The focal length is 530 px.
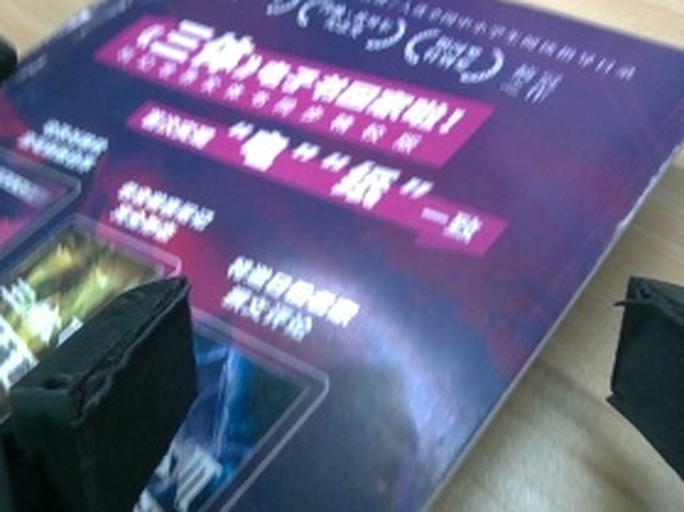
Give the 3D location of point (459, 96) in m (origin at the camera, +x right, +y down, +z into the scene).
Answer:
(0.033, -0.044, 0.148)

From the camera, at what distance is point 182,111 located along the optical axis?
16.4 centimetres

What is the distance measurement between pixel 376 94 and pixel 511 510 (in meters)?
0.114

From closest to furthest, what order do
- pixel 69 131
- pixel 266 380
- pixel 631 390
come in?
pixel 631 390 → pixel 266 380 → pixel 69 131

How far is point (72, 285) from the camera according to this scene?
0.135 metres

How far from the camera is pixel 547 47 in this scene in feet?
0.505

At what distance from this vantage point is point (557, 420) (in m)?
0.122

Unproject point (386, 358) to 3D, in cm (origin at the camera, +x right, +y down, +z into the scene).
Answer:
(0.9, 2.1, 10.9)

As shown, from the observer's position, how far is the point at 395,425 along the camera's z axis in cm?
10.1

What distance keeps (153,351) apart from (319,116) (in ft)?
0.315

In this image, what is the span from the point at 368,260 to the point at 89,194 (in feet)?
0.276

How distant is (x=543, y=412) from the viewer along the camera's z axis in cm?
12.3

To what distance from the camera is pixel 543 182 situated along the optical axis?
0.418 feet

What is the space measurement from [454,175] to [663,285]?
60 mm

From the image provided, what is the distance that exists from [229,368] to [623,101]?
0.393ft

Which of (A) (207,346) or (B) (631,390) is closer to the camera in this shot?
(B) (631,390)

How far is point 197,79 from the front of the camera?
0.565 ft

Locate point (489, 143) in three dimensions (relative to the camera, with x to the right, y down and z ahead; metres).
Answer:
(0.038, -0.029, 0.137)

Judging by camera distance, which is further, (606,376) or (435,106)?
(435,106)

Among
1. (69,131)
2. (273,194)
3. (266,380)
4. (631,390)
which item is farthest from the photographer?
(69,131)

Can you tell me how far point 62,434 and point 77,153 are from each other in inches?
4.86

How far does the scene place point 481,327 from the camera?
4.30 inches

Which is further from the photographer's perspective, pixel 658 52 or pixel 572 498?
pixel 658 52
